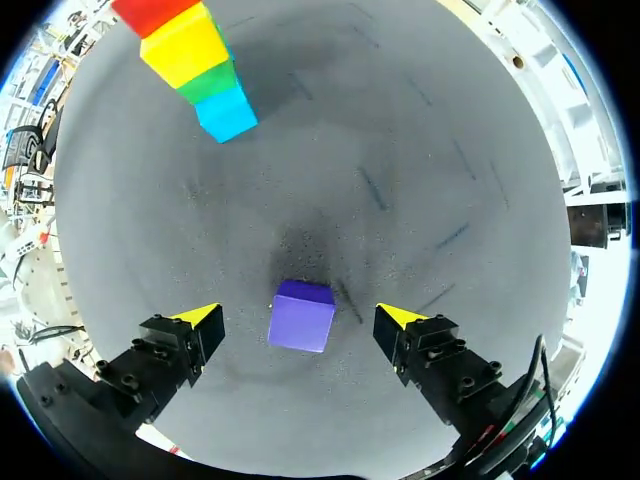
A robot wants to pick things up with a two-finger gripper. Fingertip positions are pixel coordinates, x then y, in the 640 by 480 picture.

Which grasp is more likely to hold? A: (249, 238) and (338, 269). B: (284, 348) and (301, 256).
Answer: B

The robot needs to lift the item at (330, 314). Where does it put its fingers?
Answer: [[260, 299], [346, 316]]

